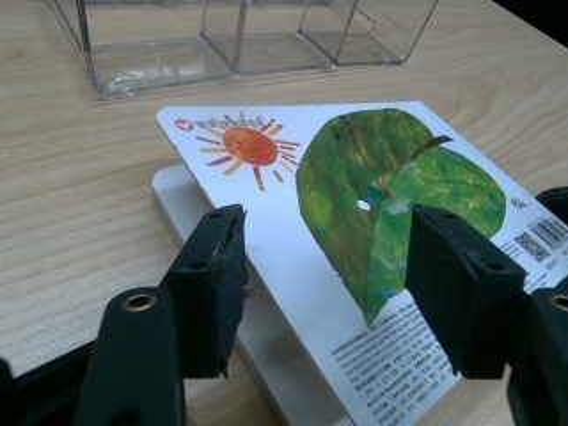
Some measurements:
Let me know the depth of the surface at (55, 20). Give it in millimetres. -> 237mm.
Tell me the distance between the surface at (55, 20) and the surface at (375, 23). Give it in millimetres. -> 232mm.
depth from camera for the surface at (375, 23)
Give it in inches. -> 12.4in.
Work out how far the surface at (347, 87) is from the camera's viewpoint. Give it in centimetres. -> 26.9cm.
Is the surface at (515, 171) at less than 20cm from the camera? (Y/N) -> N.
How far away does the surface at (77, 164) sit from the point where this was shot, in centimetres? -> 17.1cm.
